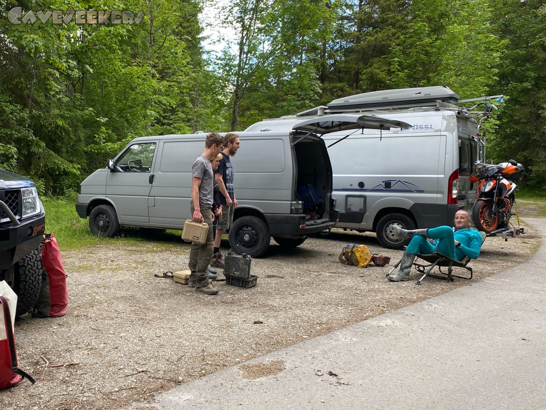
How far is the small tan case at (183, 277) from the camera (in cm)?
591.4
